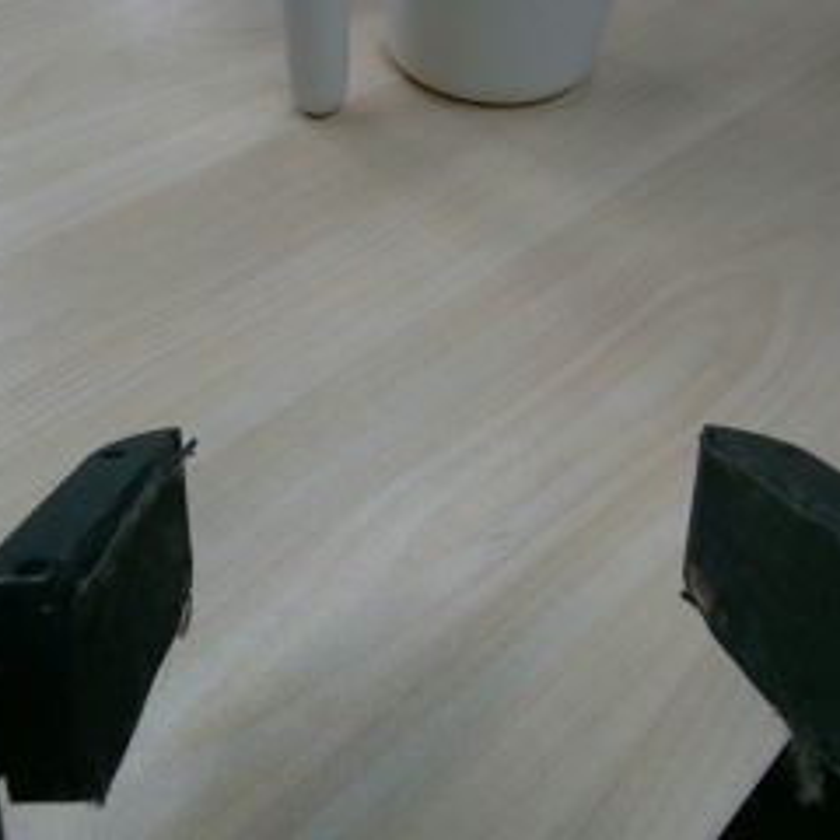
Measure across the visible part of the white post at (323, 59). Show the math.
Physical span ≈ 1.7 cm
Endpoints: (288, 59), (348, 59)
Span in the image = 348 − 288 = 60 px
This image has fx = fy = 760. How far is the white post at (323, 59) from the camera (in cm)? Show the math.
Depth = focal length × physical span ÷ span in the image = 760 × 1.7 ÷ 60 = 21.5 cm
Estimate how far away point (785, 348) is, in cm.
18.3
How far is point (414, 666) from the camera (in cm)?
13.2
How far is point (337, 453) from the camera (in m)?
0.157
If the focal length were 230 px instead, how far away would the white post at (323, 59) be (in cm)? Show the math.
Depth = focal length × physical span ÷ span in the image = 230 × 1.7 ÷ 60 = 6.5 cm
